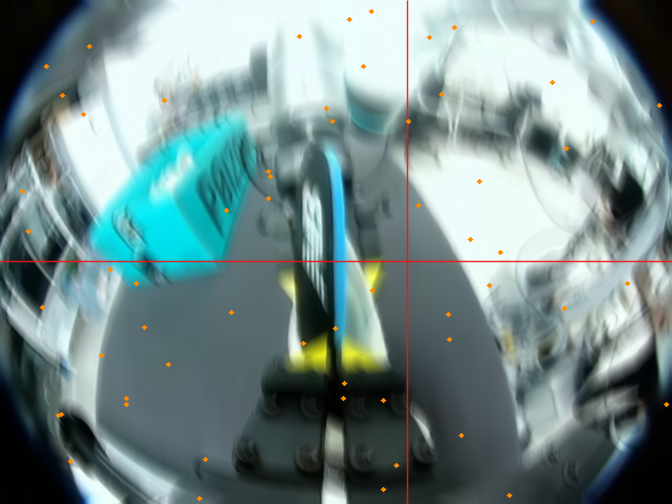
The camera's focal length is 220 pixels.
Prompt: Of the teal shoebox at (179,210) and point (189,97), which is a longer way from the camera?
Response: point (189,97)

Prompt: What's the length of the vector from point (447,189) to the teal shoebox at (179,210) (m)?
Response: 1.940

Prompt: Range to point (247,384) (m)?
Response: 0.220

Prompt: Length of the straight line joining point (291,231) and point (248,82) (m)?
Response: 2.579

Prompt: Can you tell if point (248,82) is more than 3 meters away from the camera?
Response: No.

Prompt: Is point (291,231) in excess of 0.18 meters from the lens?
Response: Yes.

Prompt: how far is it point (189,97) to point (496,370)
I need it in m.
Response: 3.165

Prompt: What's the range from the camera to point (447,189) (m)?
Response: 1.690

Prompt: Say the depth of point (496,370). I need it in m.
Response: 0.199

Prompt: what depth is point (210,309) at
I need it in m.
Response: 0.291

